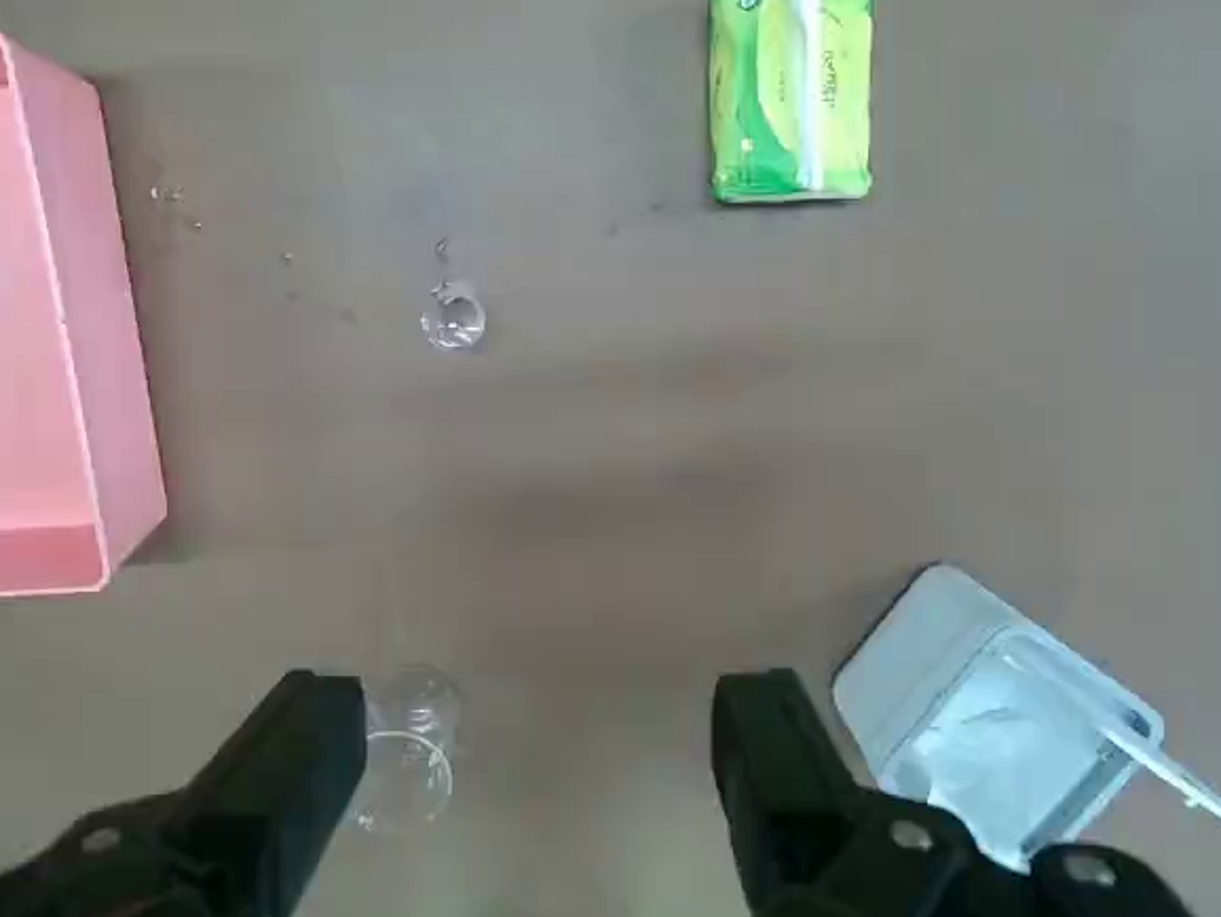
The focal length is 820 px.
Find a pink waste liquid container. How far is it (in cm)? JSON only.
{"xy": [36, 476], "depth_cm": 57.9}
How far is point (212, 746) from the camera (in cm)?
63.8
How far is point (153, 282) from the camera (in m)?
0.555
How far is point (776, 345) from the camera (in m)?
0.584
